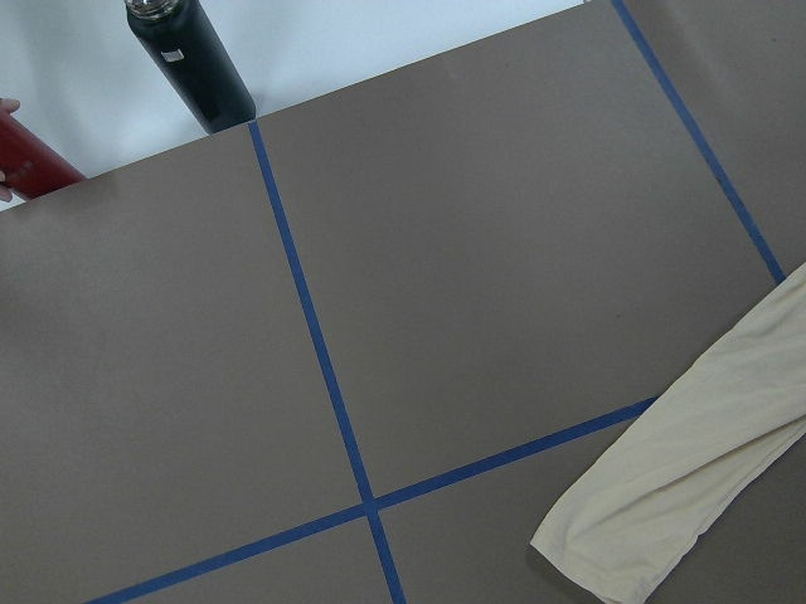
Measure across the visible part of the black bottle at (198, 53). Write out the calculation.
Real size ≈ 6.8 cm
Opposite edges: (164, 73), (221, 41)
Size in the image = √((221 − 164)² + (73 − 41)²) = 65 px
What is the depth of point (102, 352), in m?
0.546
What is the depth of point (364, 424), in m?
0.506
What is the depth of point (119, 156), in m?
0.723
